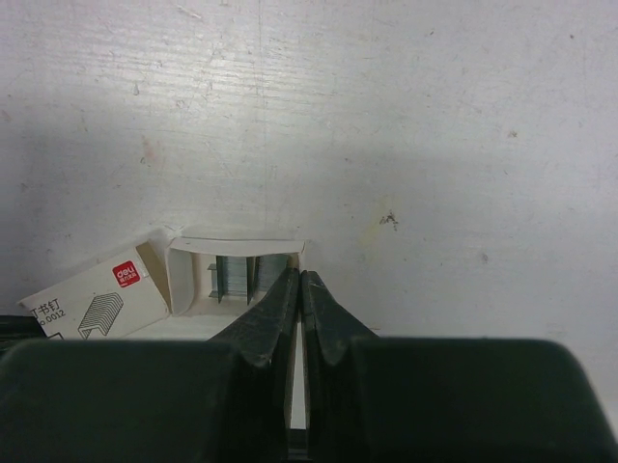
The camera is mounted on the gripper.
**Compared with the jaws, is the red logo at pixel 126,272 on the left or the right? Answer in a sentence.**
To reach the red logo at pixel 126,272, the hand has to go left.

